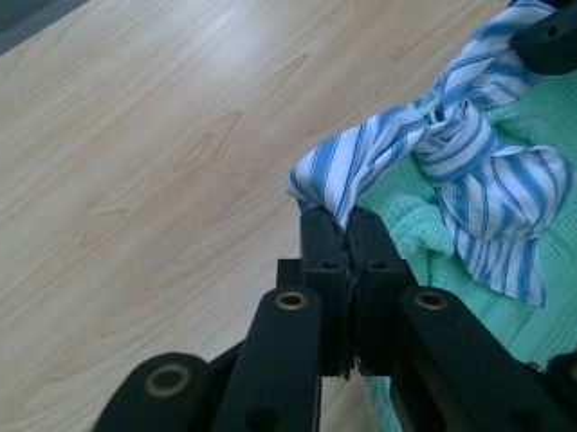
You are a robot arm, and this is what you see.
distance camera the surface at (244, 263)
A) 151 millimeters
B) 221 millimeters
B
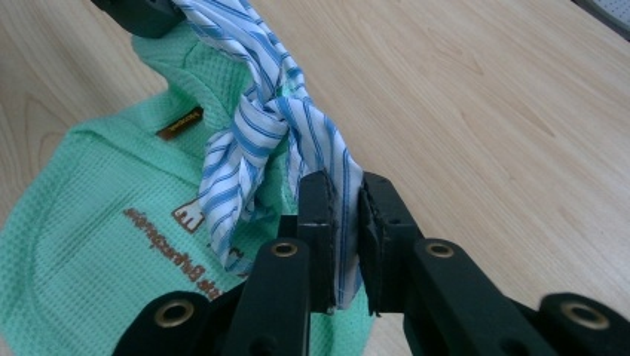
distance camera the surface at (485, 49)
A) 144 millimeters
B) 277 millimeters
B
